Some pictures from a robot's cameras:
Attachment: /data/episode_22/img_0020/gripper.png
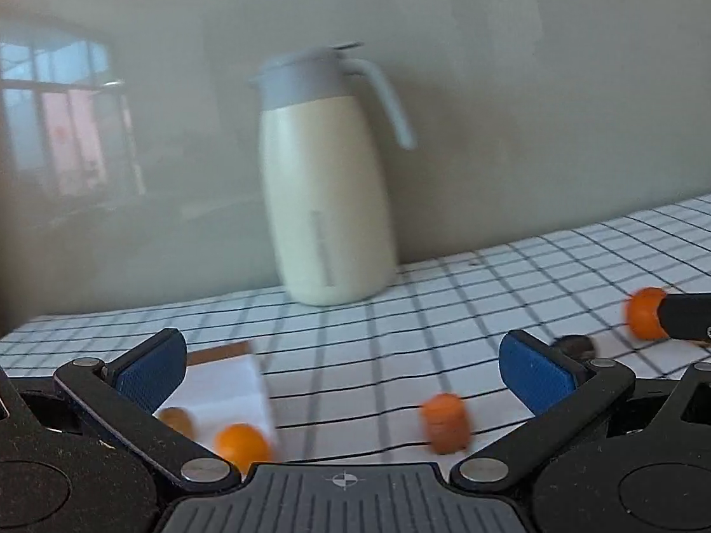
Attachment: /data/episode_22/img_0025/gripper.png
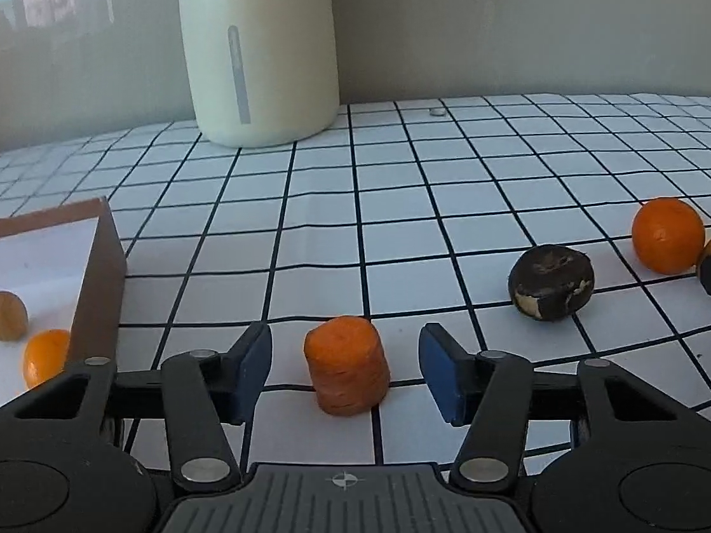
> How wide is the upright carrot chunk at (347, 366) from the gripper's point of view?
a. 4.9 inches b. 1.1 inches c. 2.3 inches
b
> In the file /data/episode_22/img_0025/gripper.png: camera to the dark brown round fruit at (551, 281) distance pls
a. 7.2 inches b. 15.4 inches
a
